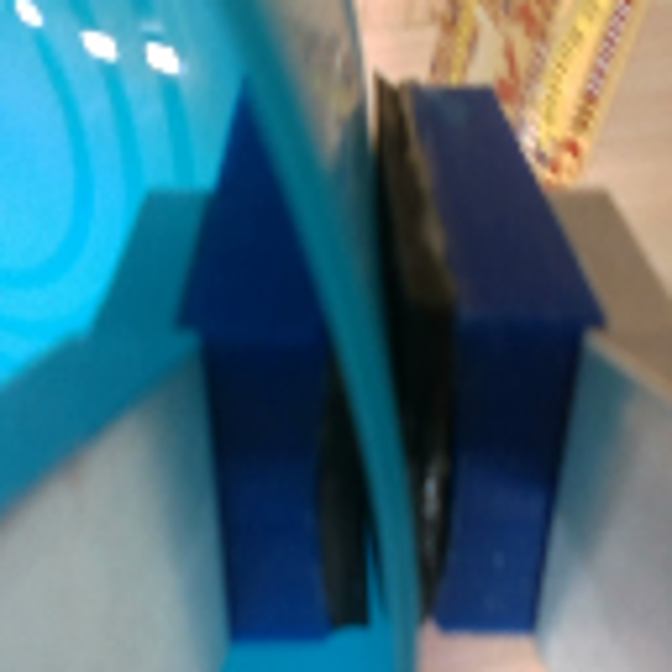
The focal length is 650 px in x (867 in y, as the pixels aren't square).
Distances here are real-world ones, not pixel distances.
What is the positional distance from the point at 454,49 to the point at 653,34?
0.447ft

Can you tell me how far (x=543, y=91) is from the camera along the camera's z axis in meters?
0.271

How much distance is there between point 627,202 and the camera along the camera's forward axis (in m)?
0.445

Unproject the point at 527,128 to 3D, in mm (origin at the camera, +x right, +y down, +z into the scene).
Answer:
(80, -65, 274)

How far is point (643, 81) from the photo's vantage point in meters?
0.410

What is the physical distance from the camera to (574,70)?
26.4 centimetres

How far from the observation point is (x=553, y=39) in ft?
0.868

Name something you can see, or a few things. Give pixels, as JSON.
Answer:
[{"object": "bowl", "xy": [49, 228]}]

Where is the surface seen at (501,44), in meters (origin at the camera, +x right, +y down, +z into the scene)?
(0.076, -0.100, 0.300)

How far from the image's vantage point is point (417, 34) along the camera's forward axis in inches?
14.83

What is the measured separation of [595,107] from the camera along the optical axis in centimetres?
26.8

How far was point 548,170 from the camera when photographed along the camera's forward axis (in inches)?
10.91
